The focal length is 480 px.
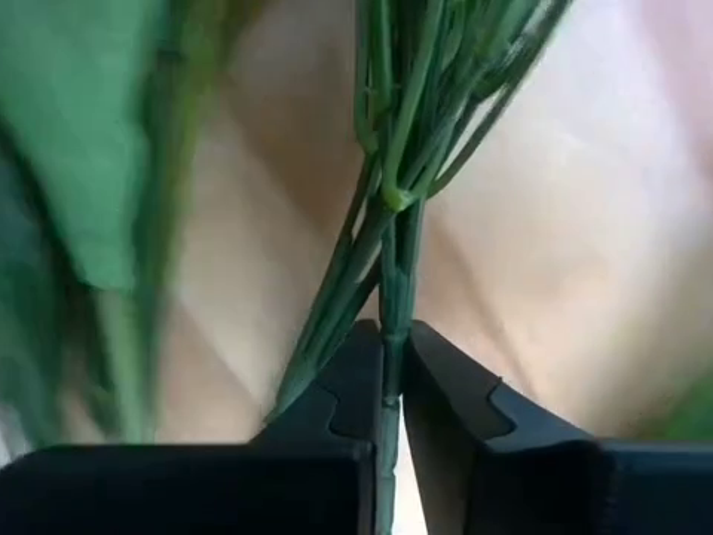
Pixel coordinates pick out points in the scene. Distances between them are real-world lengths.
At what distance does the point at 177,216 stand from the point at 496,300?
74 millimetres

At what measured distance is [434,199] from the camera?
105mm

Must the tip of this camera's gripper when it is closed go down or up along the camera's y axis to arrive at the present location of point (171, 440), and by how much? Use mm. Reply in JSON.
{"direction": "down", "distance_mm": 25}

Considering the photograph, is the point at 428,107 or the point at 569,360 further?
the point at 569,360

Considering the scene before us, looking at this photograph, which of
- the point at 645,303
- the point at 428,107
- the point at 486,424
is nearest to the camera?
the point at 486,424

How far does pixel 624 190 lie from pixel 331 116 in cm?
6.7

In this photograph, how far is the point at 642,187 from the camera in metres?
0.11

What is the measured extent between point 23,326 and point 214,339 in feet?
0.13

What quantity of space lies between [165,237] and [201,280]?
0.040ft

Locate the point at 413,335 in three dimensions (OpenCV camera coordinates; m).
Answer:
(0.011, 0.013, 0.096)

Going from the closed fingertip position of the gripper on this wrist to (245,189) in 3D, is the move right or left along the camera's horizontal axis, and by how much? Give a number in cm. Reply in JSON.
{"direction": "left", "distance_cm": 3.4}

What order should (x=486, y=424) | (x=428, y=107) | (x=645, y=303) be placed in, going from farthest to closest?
(x=645, y=303) > (x=428, y=107) > (x=486, y=424)

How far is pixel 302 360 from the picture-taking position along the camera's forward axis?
4.35 inches

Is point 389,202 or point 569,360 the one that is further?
point 569,360

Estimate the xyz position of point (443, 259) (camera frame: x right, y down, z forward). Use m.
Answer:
(0.020, -0.002, 0.109)

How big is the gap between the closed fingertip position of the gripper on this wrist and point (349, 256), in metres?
0.02

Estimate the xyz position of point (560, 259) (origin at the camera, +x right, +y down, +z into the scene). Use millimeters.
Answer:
(47, -2, 110)

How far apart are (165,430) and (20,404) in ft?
0.11

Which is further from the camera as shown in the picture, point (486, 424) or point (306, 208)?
point (306, 208)

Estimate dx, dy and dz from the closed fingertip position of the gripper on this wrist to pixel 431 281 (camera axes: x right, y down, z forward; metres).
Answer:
(0.007, -0.014, 0.001)

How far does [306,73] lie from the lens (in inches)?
3.75

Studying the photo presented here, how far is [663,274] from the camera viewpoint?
4.43 inches

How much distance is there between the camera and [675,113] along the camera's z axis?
4.02 inches

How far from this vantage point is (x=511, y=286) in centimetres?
11.1

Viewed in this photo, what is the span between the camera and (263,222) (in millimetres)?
104

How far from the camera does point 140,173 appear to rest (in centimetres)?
9.4
